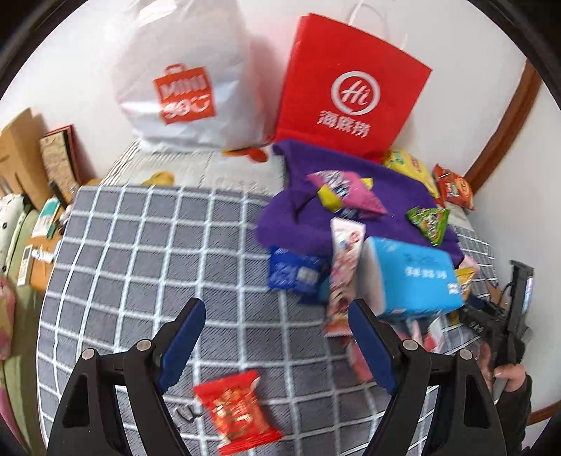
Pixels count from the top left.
**Question:** distance camera the red snack packet at pixel (x=235, y=410)
Give it in mm. Leave out the unit.
**Answer:** 128

**Question:** Between the red paper bag at pixel (x=351, y=88) and the grey checked bedspread at pixel (x=140, y=253), which is at greater depth?
**Answer:** red paper bag

**Question:** Distance between the grey checked bedspread at pixel (x=140, y=253) and the red paper bag at pixel (x=351, y=88) please
Give it in mm. Leave out the unit.
**Answer:** 388

**Question:** Looking at this photo, what's the depth of the white plastic bag at pixel (x=182, y=81)? Give it in mm. Leave out the unit.
**Answer:** 218

**Question:** For this image, determine the depth of the blue packet at pixel (x=295, y=274). Give it in mm. Leave out the unit.
**Answer:** 222

